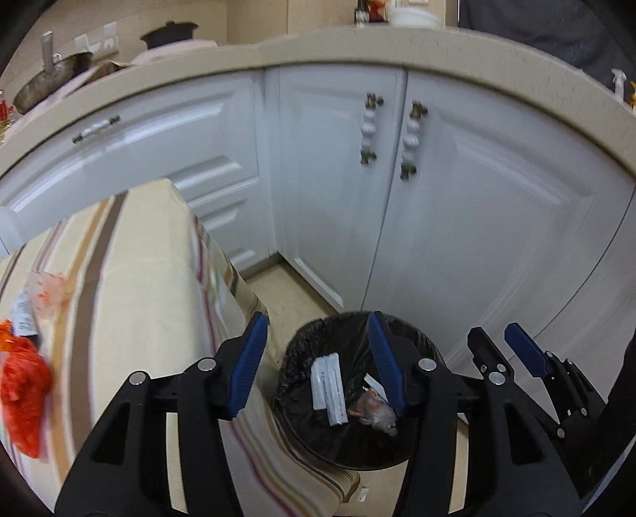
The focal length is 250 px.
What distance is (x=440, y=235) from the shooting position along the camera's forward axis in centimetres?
34.8

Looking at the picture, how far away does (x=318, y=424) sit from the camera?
325 mm

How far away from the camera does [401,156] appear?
312 millimetres

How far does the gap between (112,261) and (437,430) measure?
275 millimetres

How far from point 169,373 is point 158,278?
3.39 inches

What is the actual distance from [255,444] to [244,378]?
5.13 inches

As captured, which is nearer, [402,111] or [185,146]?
[402,111]

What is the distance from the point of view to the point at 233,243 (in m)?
0.753

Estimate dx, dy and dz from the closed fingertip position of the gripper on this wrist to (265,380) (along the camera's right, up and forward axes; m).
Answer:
(-0.080, -0.152, 0.200)

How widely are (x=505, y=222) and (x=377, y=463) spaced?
0.371 m

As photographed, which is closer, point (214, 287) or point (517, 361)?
point (214, 287)

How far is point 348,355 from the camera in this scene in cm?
41.5

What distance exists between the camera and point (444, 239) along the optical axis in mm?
344

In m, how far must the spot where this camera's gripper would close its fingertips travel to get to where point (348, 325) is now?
0.304

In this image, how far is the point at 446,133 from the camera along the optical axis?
263 mm

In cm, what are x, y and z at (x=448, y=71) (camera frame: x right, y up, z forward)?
(15.0, 21.4, 19.2)

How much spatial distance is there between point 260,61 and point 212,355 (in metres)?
0.610

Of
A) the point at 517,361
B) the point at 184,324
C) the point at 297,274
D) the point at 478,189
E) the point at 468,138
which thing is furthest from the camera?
the point at 297,274

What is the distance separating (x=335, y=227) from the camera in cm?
55.6

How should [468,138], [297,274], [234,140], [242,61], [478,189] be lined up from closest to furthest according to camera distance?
1. [468,138]
2. [478,189]
3. [242,61]
4. [234,140]
5. [297,274]

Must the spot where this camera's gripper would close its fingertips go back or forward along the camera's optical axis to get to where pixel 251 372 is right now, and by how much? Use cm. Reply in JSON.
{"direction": "back", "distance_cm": 4.3}

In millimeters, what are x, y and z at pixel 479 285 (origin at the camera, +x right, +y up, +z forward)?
(249, -44, 320)

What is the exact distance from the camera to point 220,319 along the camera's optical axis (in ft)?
0.835

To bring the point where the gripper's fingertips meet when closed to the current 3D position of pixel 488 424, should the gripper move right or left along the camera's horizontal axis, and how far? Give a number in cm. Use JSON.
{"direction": "right", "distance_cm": 5.1}

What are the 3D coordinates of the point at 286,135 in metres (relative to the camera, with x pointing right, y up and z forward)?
(-0.080, 0.297, 0.542)

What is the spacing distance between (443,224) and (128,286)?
1.299ft

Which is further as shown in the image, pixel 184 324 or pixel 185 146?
pixel 185 146
